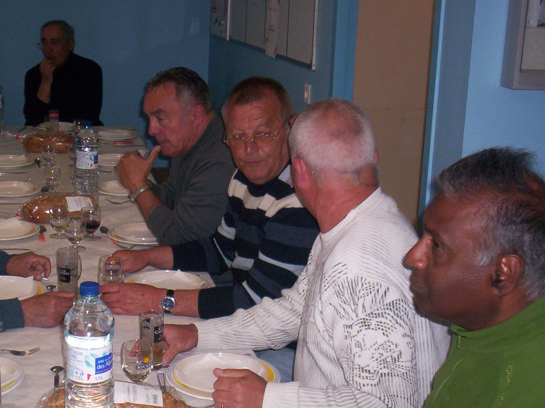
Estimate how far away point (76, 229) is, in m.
2.780
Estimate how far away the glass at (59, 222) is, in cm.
301.2
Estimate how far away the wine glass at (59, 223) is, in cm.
301.2
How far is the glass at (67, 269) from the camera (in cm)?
240.8
